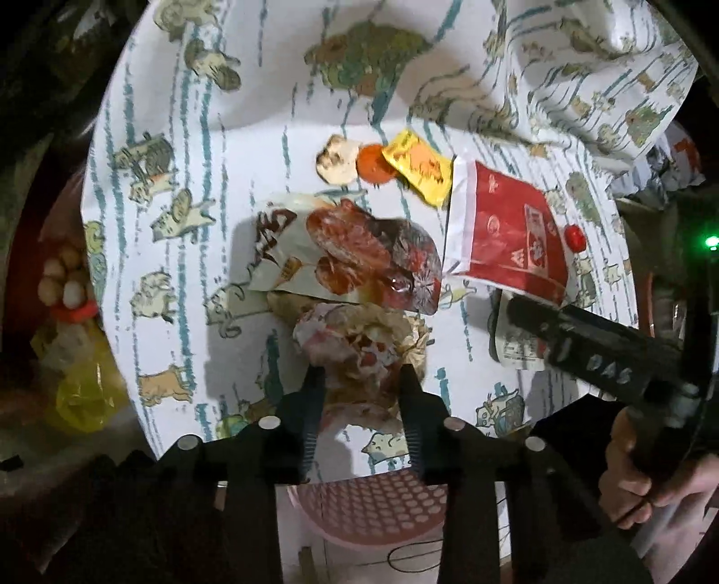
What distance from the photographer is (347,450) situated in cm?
15.4

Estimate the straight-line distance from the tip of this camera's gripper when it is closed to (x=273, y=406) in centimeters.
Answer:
6.2

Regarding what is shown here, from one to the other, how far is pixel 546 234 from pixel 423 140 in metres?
0.12

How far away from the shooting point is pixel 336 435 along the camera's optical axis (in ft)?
0.51

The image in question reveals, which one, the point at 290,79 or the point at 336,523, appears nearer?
the point at 290,79

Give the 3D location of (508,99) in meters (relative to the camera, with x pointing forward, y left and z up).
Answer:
(0.157, -0.123, 0.163)

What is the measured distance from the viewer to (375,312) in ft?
0.42

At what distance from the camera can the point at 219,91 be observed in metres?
0.12

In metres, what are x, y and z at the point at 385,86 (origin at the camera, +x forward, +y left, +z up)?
(0.152, -0.020, 0.150)

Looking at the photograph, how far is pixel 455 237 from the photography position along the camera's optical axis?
18.7 centimetres

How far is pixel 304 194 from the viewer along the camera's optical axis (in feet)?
0.57

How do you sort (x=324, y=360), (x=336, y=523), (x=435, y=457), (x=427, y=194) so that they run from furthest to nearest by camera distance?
(x=336, y=523) → (x=427, y=194) → (x=324, y=360) → (x=435, y=457)

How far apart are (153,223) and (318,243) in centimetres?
12.6

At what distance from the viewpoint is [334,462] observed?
0.15 m

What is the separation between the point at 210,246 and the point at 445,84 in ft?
0.65

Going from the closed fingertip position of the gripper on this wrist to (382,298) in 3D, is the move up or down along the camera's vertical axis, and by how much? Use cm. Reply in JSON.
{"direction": "up", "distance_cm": 3.5}

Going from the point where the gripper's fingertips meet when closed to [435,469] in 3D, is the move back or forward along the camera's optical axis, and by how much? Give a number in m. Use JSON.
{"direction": "back", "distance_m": 0.070}

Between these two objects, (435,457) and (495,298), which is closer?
(435,457)

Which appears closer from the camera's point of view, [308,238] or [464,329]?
[308,238]

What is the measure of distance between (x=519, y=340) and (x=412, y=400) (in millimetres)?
142

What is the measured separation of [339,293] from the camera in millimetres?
152

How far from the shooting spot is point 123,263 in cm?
14.6

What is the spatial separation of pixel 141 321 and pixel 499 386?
0.26 m

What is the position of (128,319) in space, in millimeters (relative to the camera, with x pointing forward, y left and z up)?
(142, 158, -14)

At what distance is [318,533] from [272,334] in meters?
0.27

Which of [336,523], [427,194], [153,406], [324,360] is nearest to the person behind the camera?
[324,360]

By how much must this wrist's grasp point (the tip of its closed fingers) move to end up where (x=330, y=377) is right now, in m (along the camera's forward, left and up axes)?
(-0.017, 0.011, 0.002)
